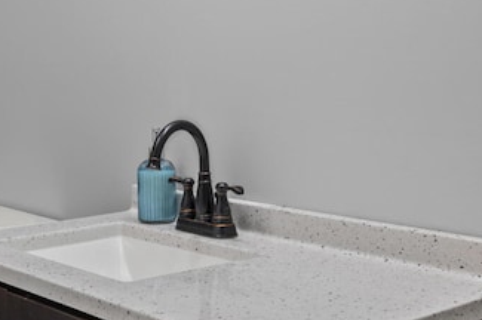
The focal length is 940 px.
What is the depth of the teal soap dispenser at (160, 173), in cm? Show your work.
Edges: (158, 132), (158, 225)
Actual size ≈ 18.7 cm
Size in pixels = 225 - 132 = 93 px
Depth = focal length · actual size / size in pixels = 940 · 18.7 / 93 = 189.0 cm
